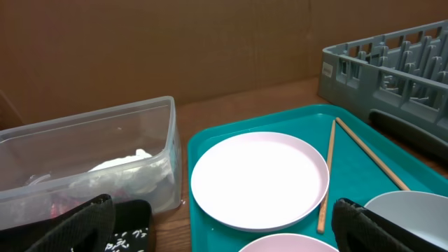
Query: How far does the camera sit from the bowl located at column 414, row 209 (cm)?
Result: 22 centimetres, roughly.
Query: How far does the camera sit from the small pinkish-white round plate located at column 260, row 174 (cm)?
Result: 33 centimetres, roughly.
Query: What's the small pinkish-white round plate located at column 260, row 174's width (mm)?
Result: I'd say 180 millimetres.
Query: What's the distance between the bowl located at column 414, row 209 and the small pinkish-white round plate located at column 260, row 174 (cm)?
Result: Roughly 18 centimetres.
